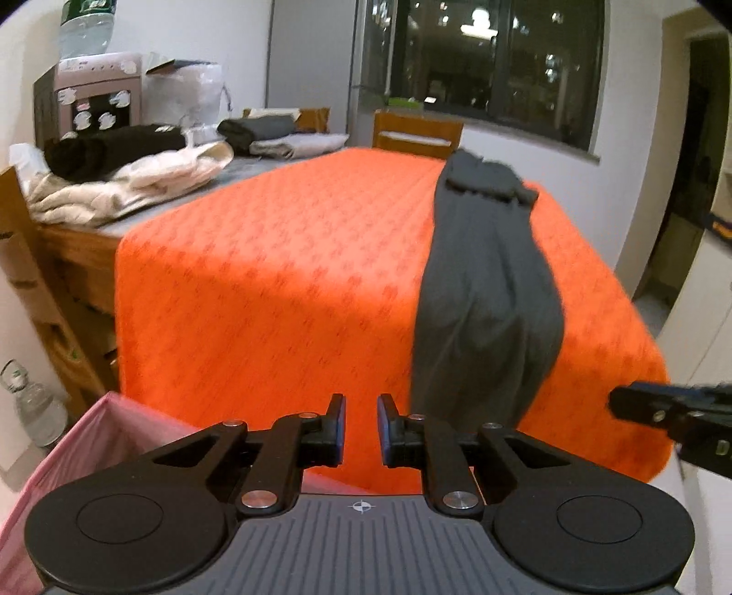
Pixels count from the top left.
Ranking the surface at [336, 101] and the surface at [408, 41] by depth, the farther comes out as the surface at [408, 41].
The surface at [536, 282] and the surface at [357, 236] differ in depth, and the closer of them is the surface at [536, 282].
distance from the surface at [191, 313] to the surface at [138, 323] is roughly 9.4 centimeters
Between the surface at [191, 313] and the surface at [496, 431], the one that comes first in depth is the surface at [496, 431].
